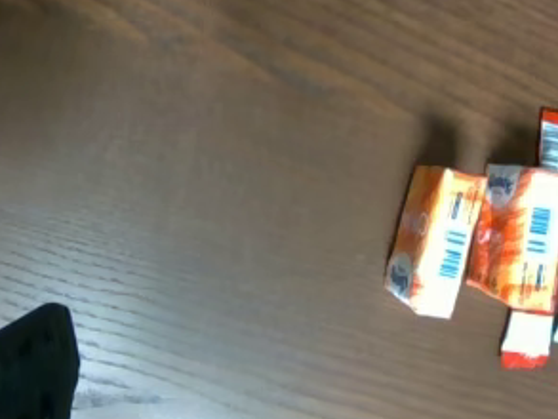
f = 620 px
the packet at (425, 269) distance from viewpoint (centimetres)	31.2
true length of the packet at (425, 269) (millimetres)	74
